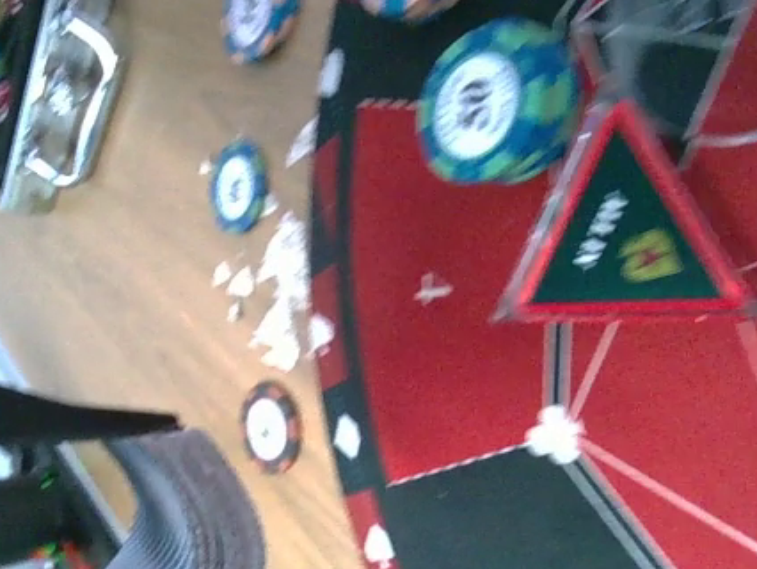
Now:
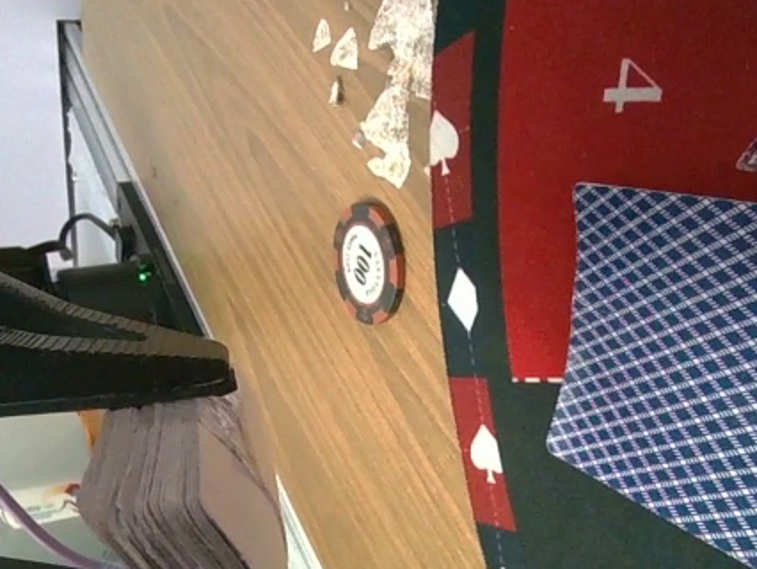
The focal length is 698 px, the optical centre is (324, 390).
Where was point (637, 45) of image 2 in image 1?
[433, 264]
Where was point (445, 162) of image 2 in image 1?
[324, 346]
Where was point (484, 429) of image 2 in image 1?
[375, 527]
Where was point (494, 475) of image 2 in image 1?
[388, 561]
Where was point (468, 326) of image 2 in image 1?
[352, 455]
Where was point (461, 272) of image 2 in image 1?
[344, 418]
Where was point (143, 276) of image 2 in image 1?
[45, 484]
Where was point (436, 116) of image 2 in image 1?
[313, 319]
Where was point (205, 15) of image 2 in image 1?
[115, 265]
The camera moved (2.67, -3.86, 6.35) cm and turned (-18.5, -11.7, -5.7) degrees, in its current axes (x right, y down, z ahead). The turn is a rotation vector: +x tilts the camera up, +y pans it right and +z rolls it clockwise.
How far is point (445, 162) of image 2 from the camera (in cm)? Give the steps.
In image 1: (324, 346)
Lens distortion: small
With the camera's turn undone = (324, 346) rotated by (18.5, 11.7, 5.7) degrees = (492, 110)
Parallax in y = 110 - 162 = -52 px
Pixels from centre = 110 - 390 = -280 px
Depth = (focal length × move down - pixels from centre × move ahead) / parallax = (698 × (-3.86) - (-280) × 6.35) / (-52) = (-2694.28 - (-1778)) / (-52) = -916.28 / (-52) = 17.6 cm
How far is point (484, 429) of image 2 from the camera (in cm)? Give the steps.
In image 1: (375, 527)
Lens distortion: small
With the camera's turn undone = (375, 527) rotated by (18.5, 11.7, 5.7) degrees = (519, 312)
Parallax in y = 312 - 429 = -117 px
Pixels from centre = 312 - 390 = -78 px
Depth = (focal length × move down - pixels from centre × move ahead) / parallax = (698 × (-3.86) - (-78) × 6.35) / (-117) = (-2694.28 - (-495.3)) / (-117) = -2198.98 / (-117) = 18.8 cm
